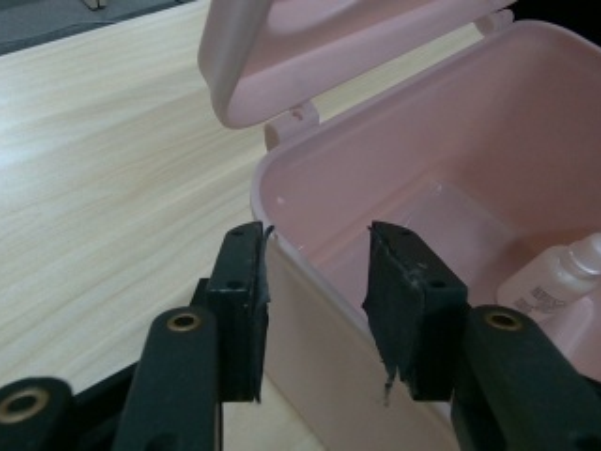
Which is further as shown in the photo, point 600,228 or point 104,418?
point 600,228

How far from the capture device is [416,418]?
0.093 meters

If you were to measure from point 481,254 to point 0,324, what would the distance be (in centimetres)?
29.6

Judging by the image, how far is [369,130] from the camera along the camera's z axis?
0.608 ft

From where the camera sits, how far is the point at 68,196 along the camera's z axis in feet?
0.848

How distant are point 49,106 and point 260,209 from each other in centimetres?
26.9

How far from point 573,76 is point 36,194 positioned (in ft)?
1.081

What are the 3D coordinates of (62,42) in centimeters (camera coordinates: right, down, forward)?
(-20.7, -15.9, 34.4)

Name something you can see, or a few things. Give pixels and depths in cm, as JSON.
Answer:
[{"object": "small bottle", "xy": [566, 275], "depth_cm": 22.1}]

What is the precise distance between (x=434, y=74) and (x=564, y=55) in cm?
9.4

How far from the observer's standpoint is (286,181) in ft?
0.516

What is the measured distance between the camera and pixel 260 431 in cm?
20.2

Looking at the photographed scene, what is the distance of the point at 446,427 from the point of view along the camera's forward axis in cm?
8.5

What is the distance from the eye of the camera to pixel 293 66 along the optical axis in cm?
14.6

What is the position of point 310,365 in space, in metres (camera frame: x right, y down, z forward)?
(0.004, 0.054, 0.158)

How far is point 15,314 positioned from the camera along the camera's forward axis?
21.2 cm

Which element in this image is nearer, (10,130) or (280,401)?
(280,401)

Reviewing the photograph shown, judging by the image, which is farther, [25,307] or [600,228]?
[600,228]
